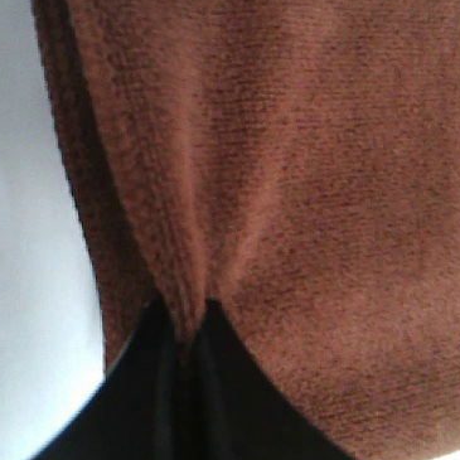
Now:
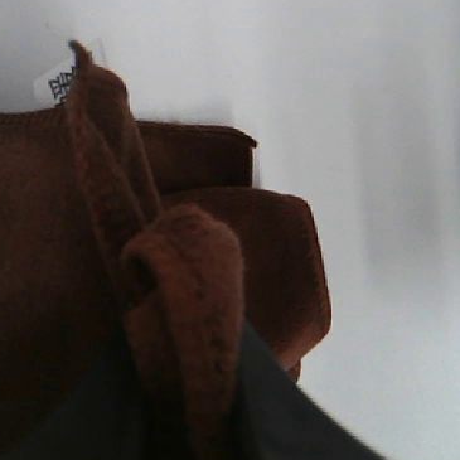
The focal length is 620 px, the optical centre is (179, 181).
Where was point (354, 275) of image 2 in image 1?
out of view
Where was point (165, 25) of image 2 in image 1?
out of view
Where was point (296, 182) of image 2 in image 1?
out of view
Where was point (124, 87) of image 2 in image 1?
out of view
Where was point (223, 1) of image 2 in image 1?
out of view
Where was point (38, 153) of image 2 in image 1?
out of view
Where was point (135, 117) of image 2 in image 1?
out of view
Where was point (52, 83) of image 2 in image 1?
out of view
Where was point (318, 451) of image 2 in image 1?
on the gripper
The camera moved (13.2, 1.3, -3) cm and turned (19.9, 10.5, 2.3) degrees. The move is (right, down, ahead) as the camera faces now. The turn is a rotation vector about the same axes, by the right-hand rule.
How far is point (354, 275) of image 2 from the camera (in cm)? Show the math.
Match in image 1: out of view, so can't triangulate
Estimated depth ≈ 29.7 cm
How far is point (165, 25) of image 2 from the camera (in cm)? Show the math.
Match in image 1: out of view, so can't triangulate
Estimated depth ≈ 25.8 cm
